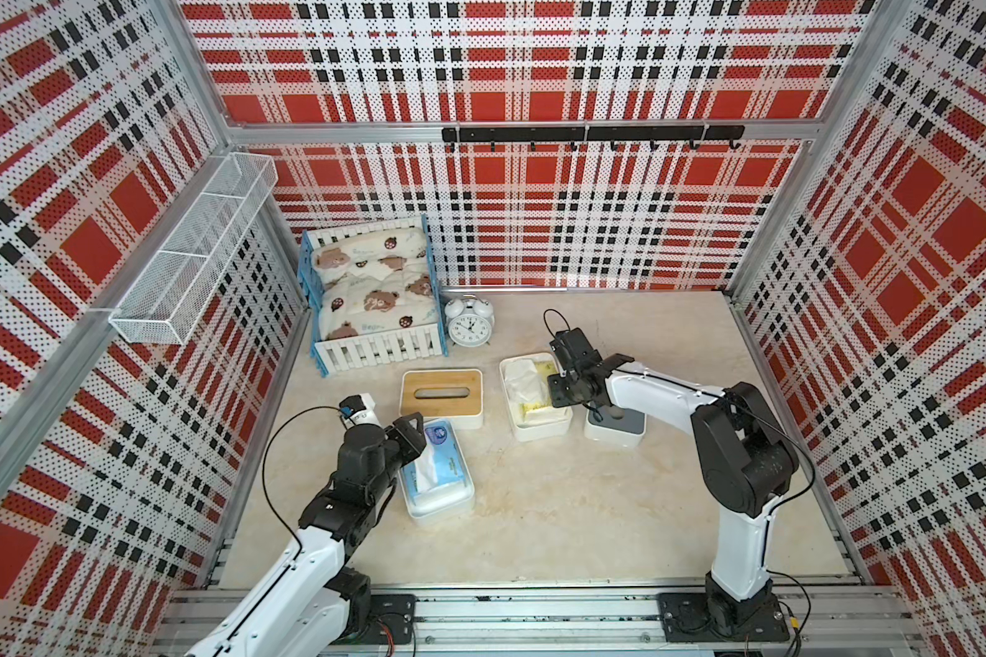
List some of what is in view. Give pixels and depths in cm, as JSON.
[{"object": "white alarm clock", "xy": [471, 319], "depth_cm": 106.1}, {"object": "blue white toy crib", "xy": [373, 296], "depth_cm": 108.9}, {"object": "bear print bedding", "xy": [370, 283], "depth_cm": 113.3}, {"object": "white wire basket shelf", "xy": [170, 296], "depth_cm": 70.9}]
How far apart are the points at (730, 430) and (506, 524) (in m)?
0.488
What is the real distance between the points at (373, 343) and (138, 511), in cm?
49.3
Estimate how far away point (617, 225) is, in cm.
114.4
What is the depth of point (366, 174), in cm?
101.7
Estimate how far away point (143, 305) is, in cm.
67.7
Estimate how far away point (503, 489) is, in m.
0.894
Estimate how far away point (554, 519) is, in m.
0.853
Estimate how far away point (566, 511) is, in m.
0.866
